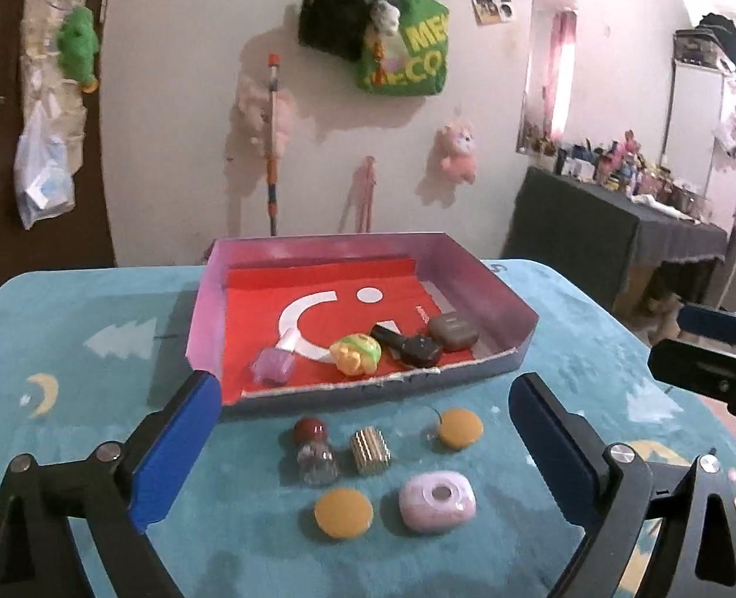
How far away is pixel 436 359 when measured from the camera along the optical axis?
0.35 meters

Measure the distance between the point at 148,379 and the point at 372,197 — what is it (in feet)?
4.00

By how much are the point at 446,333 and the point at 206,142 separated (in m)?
1.18

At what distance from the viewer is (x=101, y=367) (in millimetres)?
291

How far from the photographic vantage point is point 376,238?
0.47 m

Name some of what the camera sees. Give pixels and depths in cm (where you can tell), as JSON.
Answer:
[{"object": "orange disc", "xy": [343, 512], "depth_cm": 20.3}, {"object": "pink rounded case", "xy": [437, 500], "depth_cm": 20.7}, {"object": "tray", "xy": [214, 298]}, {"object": "tabletop", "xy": [73, 369], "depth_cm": 27.9}, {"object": "clear lilac bottle", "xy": [272, 366]}, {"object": "grey case", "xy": [453, 332], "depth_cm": 37.7}]

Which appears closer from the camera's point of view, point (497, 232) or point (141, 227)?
point (141, 227)

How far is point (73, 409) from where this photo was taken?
0.24 metres

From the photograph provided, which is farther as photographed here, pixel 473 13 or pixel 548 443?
pixel 473 13

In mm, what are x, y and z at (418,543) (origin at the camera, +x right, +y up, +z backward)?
(34, -164, -200)

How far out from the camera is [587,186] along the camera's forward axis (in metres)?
1.29

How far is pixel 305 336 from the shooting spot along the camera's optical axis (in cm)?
38.3

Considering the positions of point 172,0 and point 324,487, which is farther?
point 172,0

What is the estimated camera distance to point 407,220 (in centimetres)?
150.9

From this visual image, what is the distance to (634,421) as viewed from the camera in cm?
28.6

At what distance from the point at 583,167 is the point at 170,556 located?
1889 millimetres

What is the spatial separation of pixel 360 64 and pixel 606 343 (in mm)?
1115

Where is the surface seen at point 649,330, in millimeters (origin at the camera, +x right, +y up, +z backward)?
(1733, -229, -1731)
